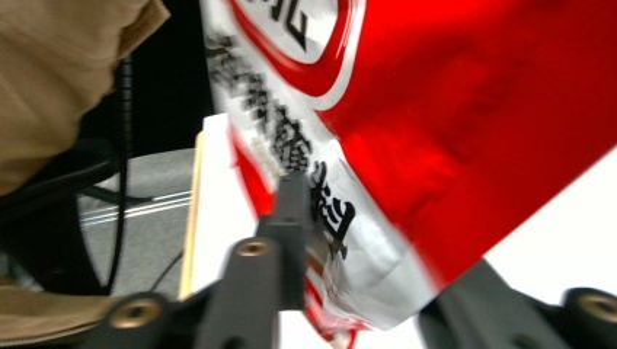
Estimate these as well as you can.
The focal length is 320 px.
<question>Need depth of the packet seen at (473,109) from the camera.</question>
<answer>Somewhere near 5.1 centimetres.</answer>
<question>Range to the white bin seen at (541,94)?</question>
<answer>The camera can't see the white bin from here.</answer>
